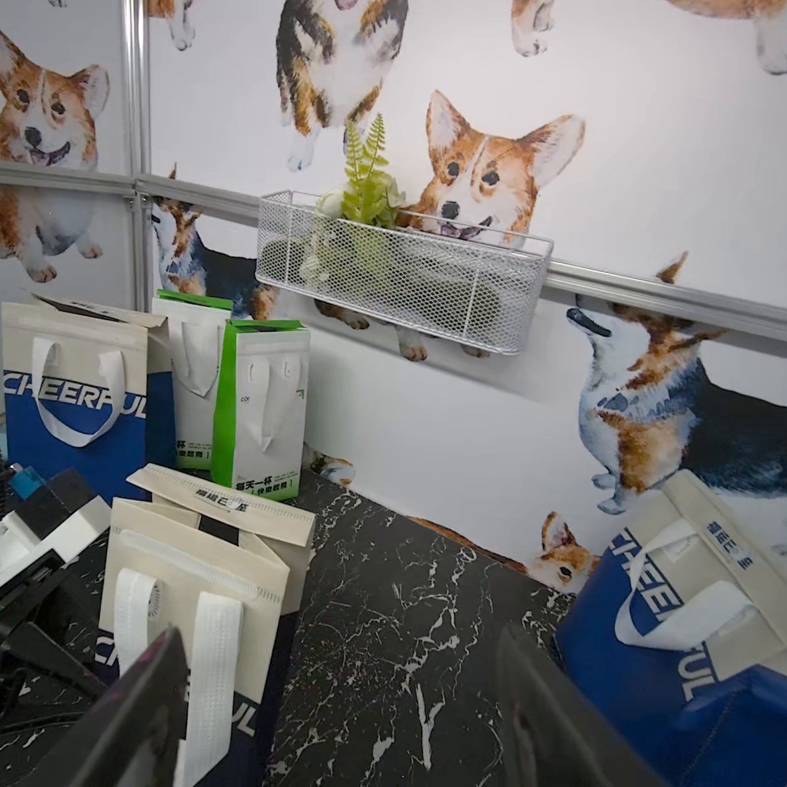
I need the distance from the fingertips to the bag at (697,641). Give it in metres. Digits only. 0.432
How far does the white woven handle at (719,602) lie from the point of view of this shot? Give it in metres. Digits only. 0.370
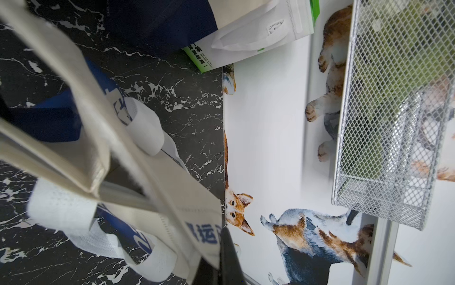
I need the distance from the fingertips to the bag at (280,22). Give it in metres. Digits only. 0.303
